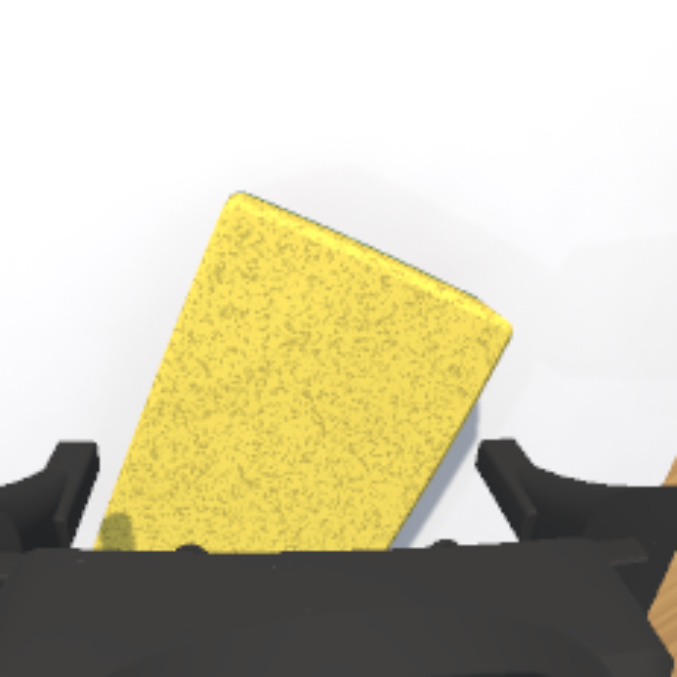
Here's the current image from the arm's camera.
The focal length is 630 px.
| depth to the sponge seen at x=300, y=394 | 14.2 cm. |
| the point at x=435, y=19 camera depth | 14.5 cm. |
| deeper of the point at x=206, y=142 and the point at x=625, y=262 | The point at x=625, y=262. |
| viewer distance to the point at x=537, y=48 | 15.0 cm. |
| nearer to lens (the point at x=203, y=356 / the point at x=414, y=238) | The point at x=203, y=356. |
